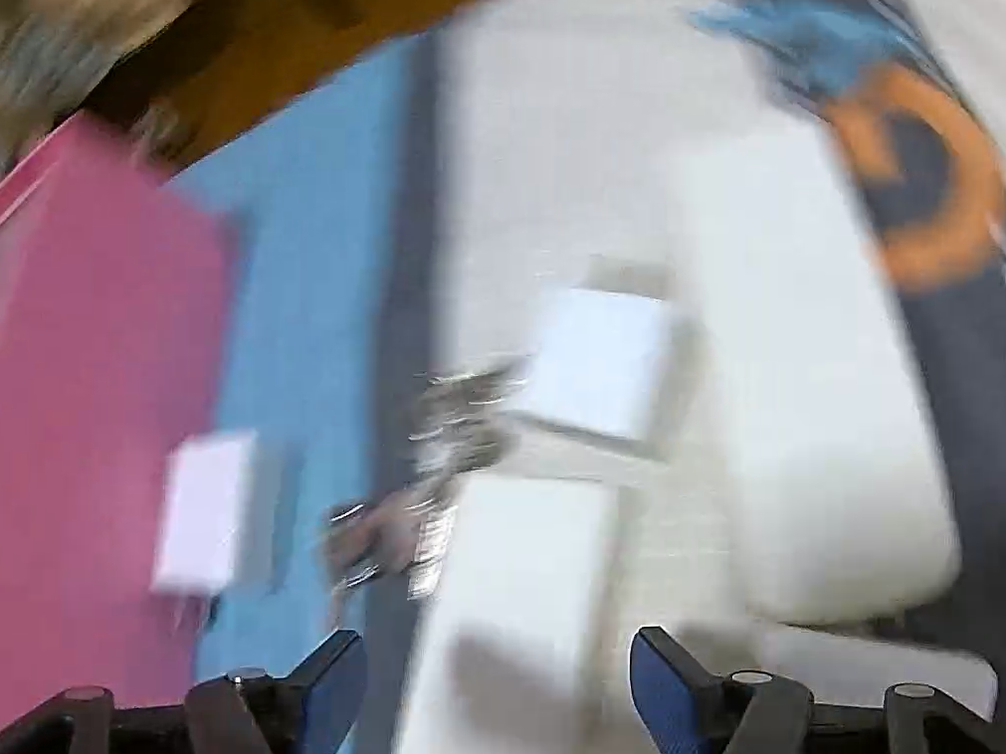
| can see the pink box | True |
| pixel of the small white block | (207, 506) |
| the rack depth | Rack not found |
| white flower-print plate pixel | Not in view |
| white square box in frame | True |
